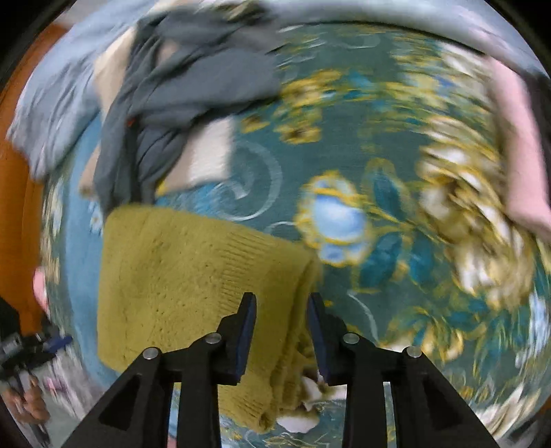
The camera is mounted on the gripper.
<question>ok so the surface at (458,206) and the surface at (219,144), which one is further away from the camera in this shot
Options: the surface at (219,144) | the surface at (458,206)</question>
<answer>the surface at (219,144)</answer>
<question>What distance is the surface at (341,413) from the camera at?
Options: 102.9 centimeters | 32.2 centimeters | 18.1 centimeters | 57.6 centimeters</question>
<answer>18.1 centimeters</answer>
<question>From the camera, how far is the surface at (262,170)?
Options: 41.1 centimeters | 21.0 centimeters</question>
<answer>21.0 centimeters</answer>
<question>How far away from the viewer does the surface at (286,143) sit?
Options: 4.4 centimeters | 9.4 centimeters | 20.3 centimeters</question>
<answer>20.3 centimeters</answer>
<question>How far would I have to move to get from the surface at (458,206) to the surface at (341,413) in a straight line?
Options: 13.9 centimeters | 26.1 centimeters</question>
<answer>26.1 centimeters</answer>
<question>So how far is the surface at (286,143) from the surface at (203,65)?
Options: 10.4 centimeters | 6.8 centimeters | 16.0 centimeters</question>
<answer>16.0 centimeters</answer>
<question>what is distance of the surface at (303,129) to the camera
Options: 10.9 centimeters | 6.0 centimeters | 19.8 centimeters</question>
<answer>19.8 centimeters</answer>
